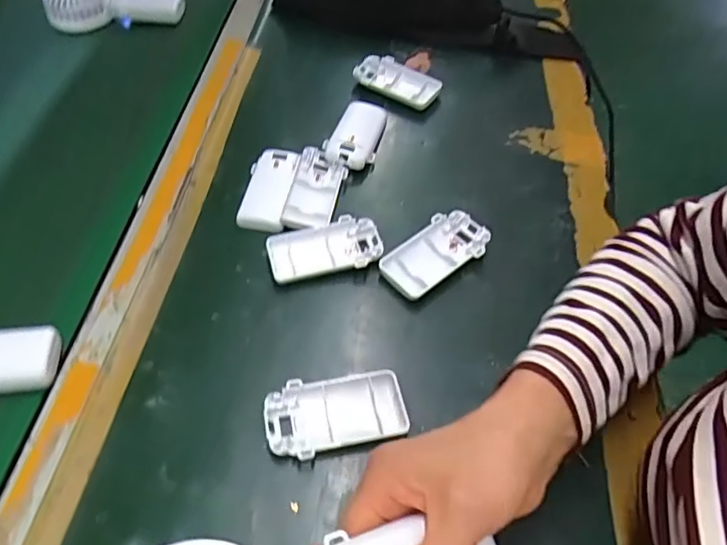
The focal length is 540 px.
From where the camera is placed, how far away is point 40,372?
0.388 meters

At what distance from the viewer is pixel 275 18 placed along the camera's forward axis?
73.0 centimetres

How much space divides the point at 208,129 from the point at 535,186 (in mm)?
331

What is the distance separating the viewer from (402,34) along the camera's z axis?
685 mm

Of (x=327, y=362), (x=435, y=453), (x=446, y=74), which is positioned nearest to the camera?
(x=435, y=453)

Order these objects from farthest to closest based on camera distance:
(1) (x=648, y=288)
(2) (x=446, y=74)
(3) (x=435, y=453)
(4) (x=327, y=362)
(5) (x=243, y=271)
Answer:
(2) (x=446, y=74) → (5) (x=243, y=271) → (4) (x=327, y=362) → (1) (x=648, y=288) → (3) (x=435, y=453)

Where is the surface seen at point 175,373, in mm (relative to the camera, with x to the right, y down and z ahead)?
(-141, 76, 400)

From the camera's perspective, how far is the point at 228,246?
1.564 feet

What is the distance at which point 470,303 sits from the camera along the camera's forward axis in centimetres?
44.4

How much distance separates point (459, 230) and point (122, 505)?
13.19 inches

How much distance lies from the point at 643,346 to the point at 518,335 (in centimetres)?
10.5

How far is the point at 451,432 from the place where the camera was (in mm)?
272

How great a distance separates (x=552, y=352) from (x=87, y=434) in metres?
0.305

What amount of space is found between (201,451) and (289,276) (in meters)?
0.148

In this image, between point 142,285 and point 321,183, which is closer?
point 142,285

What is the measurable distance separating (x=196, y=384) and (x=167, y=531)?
9.9cm

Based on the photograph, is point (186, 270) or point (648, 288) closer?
point (648, 288)

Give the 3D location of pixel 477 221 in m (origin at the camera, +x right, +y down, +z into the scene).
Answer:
(0.098, -0.045, 0.486)

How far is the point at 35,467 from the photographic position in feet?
1.168

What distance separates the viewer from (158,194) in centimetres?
50.1

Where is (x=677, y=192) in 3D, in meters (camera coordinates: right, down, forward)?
(1.293, -0.338, 2.381)

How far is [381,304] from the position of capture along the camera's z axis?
0.443m
